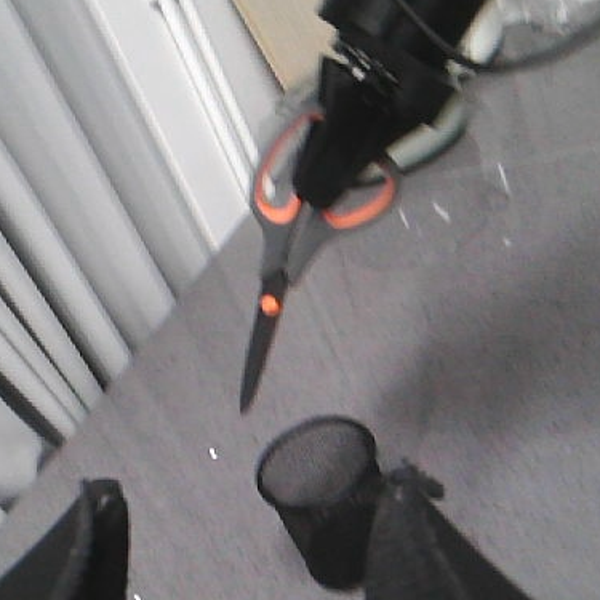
What is the distance that the fingertips are from the scissors located at (298, 228)?
=> 33.9 centimetres
